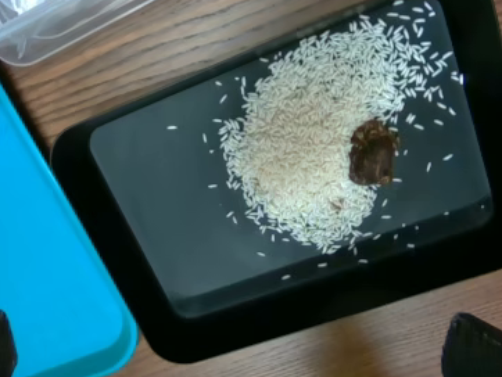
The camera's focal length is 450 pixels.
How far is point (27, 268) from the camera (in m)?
0.351
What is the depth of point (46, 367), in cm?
38.0
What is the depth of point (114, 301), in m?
0.355
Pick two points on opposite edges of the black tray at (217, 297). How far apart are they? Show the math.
True size ≈ 19.2 cm
Opposite edges: (258, 49), (366, 308)
Size in pixels = √((366 - 258)² + (308 - 49)²) = 281 px
